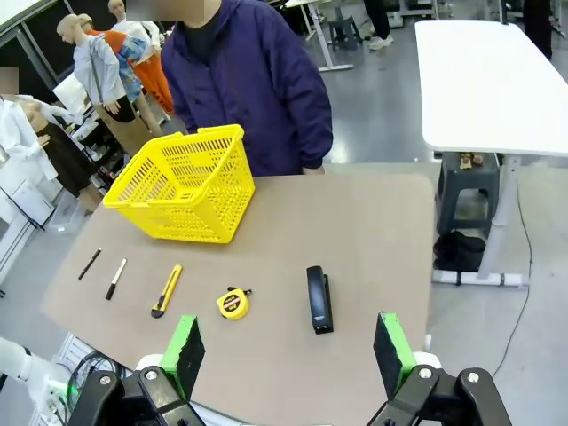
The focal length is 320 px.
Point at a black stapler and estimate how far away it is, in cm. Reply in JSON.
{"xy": [318, 283], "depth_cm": 56.1}
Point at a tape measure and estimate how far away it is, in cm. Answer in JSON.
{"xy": [233, 303], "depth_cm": 63.4}
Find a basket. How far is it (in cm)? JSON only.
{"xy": [180, 208], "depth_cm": 63.5}
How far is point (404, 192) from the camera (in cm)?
69.4
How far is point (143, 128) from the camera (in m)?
2.131
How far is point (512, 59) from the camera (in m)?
0.948
